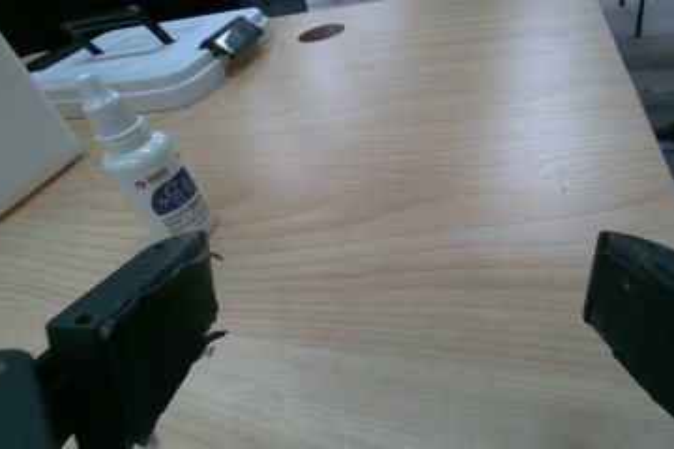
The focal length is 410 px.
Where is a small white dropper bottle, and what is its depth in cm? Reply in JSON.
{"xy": [148, 163], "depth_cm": 17.3}
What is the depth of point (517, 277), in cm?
14.6
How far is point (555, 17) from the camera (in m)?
0.321
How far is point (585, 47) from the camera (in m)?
0.270
